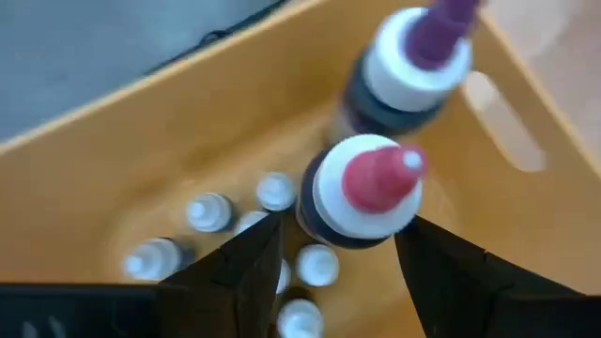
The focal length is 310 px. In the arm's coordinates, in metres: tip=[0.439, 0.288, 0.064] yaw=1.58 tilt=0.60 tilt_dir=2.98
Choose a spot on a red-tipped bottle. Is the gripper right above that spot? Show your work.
Red-tipped bottle: pixel (368, 188)
Where the gripper would land: (331, 225)
Offset right in the image ≈ 0.000 m
Offset up in the image ≈ 0.005 m
Image right, in the arm's axes = (cos(yaw), sin(yaw)) = (cos(1.58), sin(1.58)) = (-0.009, 1.000)
Image up, in the arm's axes = (-sin(yaw), cos(yaw)) = (-1.000, -0.009)
Move = offset right × image right + offset up × image up = 0.000 × (-0.009, 1.000) + 0.005 × (-1.000, -0.009) = (-0.005, 0.000) m
Target = tip + move = (0.439, 0.288) + (-0.005, 0.000) = (0.434, 0.288) m
Length of the move = √((-0.005)² + 0.000²) = 0.005 m
Lined up (within 0.02 m)? 0.005 < 0.02, so yes
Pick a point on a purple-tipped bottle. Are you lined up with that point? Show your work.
Purple-tipped bottle: pixel (413, 56)
Where the gripper would land: (331, 225)
Offset right in the image ≈ 0.016 m
Offset up in the image ≈ 0.043 m
Image right, in the arm's axes = (cos(yaw), sin(yaw)) = (cos(1.58), sin(1.58)) = (-0.009, 1.000)
Image up, in the arm's axes = (-sin(yaw), cos(yaw)) = (-1.000, -0.009)
Move = offset right × image right + offset up × image up = 0.016 × (-0.009, 1.000) + 0.043 × (-1.000, -0.009) = (-0.043, 0.016) m
Target = tip + move = (0.439, 0.288) + (-0.043, 0.016) = (0.396, 0.304) m
Length of the move = √((-0.043)² + 0.016²) = 0.046 m
Lined up (within 0.02 m)? 0.046 ≥ 0.02, so no
